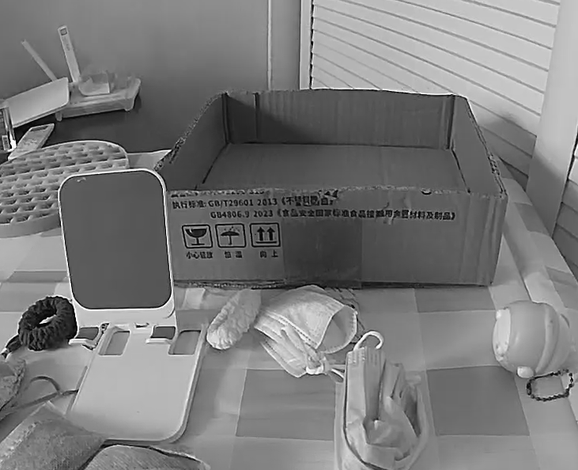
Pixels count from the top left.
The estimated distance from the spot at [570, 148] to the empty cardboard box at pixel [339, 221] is twenty-five centimetres.
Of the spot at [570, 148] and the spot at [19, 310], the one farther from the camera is the spot at [570, 148].
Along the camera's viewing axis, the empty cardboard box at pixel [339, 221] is forty centimetres out.
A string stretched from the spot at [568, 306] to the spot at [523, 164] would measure twenty-seven centimetres.
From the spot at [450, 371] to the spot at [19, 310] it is thirty-two centimetres.
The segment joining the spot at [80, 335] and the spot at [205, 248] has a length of eleven centimetres.
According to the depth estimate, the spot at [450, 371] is thirty-five centimetres from the camera.
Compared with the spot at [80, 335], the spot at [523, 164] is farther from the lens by twenty-three centimetres.
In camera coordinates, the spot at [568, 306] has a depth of thirty-nine centimetres.
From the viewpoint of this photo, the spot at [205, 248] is forty-two centimetres away.
